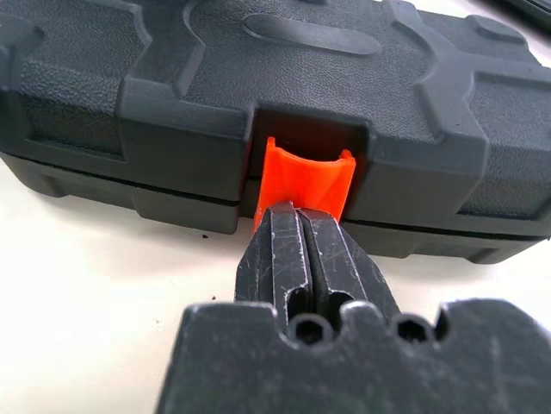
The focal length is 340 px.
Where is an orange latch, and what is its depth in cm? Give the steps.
Location: (314, 185)
Opposite edges: (261, 183), (346, 197)
Size in pixels = √((346 - 261)² + (197 - 183)²) = 86 px
True size ≈ 2.5 cm
Depth = focal length · true size / size in pixels = 340 · 2.5 / 86 = 9.9 cm
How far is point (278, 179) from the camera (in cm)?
9.9
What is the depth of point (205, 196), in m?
0.120
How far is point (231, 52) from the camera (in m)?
0.114
